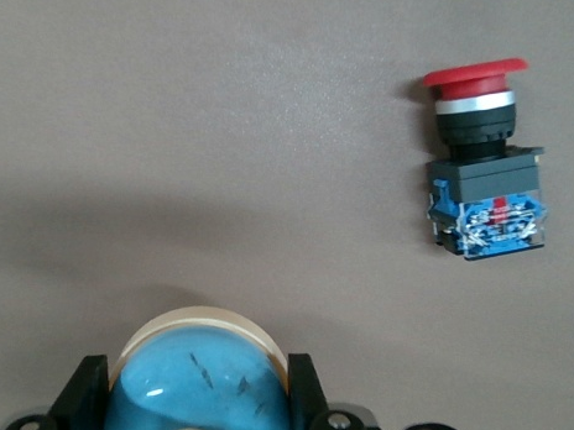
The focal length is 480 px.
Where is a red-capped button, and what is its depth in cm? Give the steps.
Pixel: (476, 79)
Edge pixels: (474, 64), (479, 96)
Apparent size = sqrt((479 - 474)^2 + (96 - 64)^2) = 32 px
Actual size ≈ 1.2 cm
Depth = focal length * actual size / apparent size = 480 * 1.2 / 32 = 18.0 cm
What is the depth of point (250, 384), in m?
0.137
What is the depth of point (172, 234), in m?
0.217
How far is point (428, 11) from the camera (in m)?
0.207
